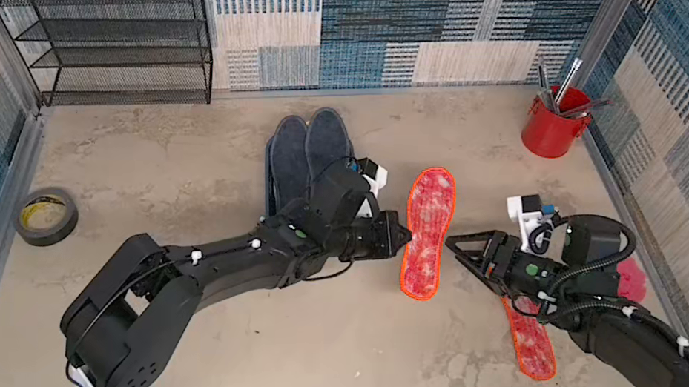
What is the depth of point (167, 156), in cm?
113.1
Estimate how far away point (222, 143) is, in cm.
115.0
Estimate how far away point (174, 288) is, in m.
0.505
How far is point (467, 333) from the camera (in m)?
0.896
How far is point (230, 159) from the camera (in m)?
1.128
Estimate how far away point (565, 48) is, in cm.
119.6
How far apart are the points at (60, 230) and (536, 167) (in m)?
0.915
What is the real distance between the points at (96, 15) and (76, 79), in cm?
18.1
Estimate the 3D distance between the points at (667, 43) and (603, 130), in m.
0.243
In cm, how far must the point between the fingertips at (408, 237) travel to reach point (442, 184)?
12.2
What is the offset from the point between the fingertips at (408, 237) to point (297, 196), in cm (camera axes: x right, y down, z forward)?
-17.0, -5.2, 14.5
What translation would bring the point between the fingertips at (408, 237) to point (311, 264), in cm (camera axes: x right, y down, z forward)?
-16.2, 0.1, -19.4
